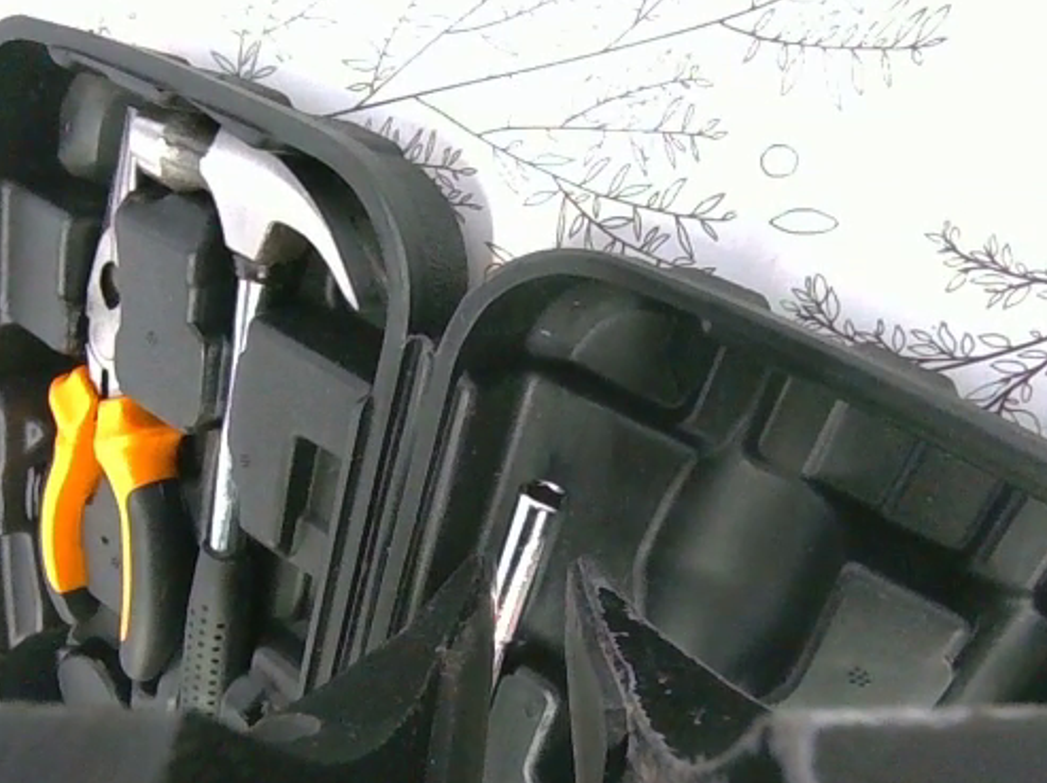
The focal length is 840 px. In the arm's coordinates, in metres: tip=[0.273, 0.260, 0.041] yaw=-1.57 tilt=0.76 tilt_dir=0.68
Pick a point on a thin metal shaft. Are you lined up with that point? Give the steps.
Thin metal shaft: pixel (525, 537)
Going straight down, the gripper lands at: (576, 543)
Gap right in the image ≈ -0.007 m
Gap up in the image ≈ 0.003 m
Image right, in the arm's axes = (cos(yaw), sin(yaw)) = (cos(-1.57), sin(-1.57)) = (0.001, -1.000)
Image up, in the arm's axes = (-sin(yaw), cos(yaw)) = (1.000, 0.001)
Move = gap right × image right + gap up × image up = -0.007 × (0.001, -1.000) + 0.003 × (1.000, 0.001) = (0.003, 0.007) m
New position = tip + move = (0.273, 0.260) + (0.003, 0.007) = (0.276, 0.267) m
Length of the move = √(0.003² + 0.007²) = 0.008 m
Lined up (within 0.02 m)? 0.008 < 0.02, so yes
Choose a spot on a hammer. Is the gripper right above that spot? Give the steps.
Hammer: pixel (241, 187)
Going straight down, the gripper lands at: (576, 543)
Gap right in the image ≈ -0.071 m
Gap up in the image ≈ 0.067 m
Image right, in the arm's axes = (cos(yaw), sin(yaw)) = (cos(-1.57), sin(-1.57)) = (0.001, -1.000)
Image up, in the arm's axes = (-sin(yaw), cos(yaw)) = (1.000, 0.001)
Move = gap right × image right + gap up × image up = -0.071 × (0.001, -1.000) + 0.067 × (1.000, 0.001) = (0.067, 0.071) m
New position = tip + move = (0.273, 0.260) + (0.067, 0.071) = (0.340, 0.331) m
Length of the move = √(0.067² + 0.071²) = 0.098 m
Lined up (within 0.02 m)? 0.098 ≥ 0.02, so no
